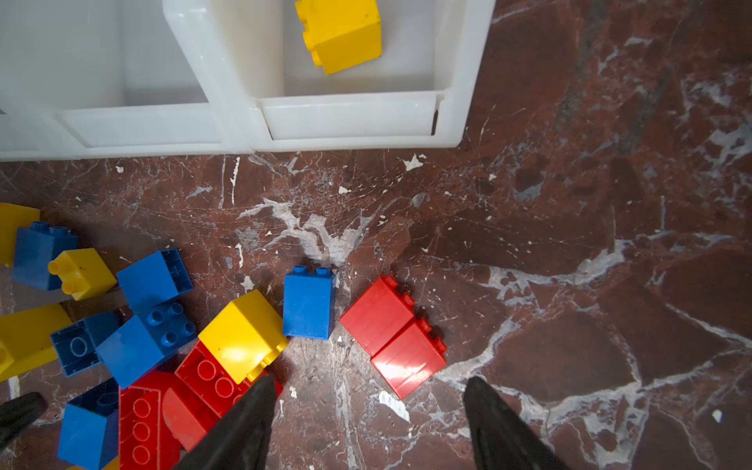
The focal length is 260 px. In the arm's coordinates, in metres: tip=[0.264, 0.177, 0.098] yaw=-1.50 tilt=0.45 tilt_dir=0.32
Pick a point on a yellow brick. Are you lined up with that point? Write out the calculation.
Yellow brick: at (79, 266)
Going straight down, the gripper lands at: (383, 316)
Offset right in the image ≈ -0.218 m
Offset up in the image ≈ 0.025 m
Image right, in the arm's axes = (cos(yaw), sin(yaw)) = (cos(-1.50), sin(-1.50)) = (0.071, -0.997)
Image up, in the arm's axes = (-sin(yaw), cos(yaw)) = (0.997, 0.071)
Move = offset right × image right + offset up × image up = -0.218 × (0.071, -0.997) + 0.025 × (0.997, 0.071) = (0.009, 0.219) m
Goal = tip + move = (0.264, 0.177) + (0.009, 0.219) = (0.273, 0.396) m
Distance to move = √(0.009² + 0.219²) = 0.219 m
Lined up (within 0.02 m)? 0.219 ≥ 0.02, so no
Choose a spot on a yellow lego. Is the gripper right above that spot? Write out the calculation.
Yellow lego: at (343, 23)
Going straight down, the gripper lands at: (383, 316)
Offset right in the image ≈ -0.021 m
Offset up in the image ≈ 0.156 m
Image right, in the arm's axes = (cos(yaw), sin(yaw)) = (cos(-1.50), sin(-1.50)) = (0.071, -0.997)
Image up, in the arm's axes = (-sin(yaw), cos(yaw)) = (0.997, 0.071)
Move = offset right × image right + offset up × image up = -0.021 × (0.071, -0.997) + 0.156 × (0.997, 0.071) = (0.154, 0.032) m
Goal = tip + move = (0.264, 0.177) + (0.154, 0.032) = (0.418, 0.209) m
Distance to move = √(0.154² + 0.032²) = 0.157 m
Lined up (within 0.02 m)? 0.157 ≥ 0.02, so no
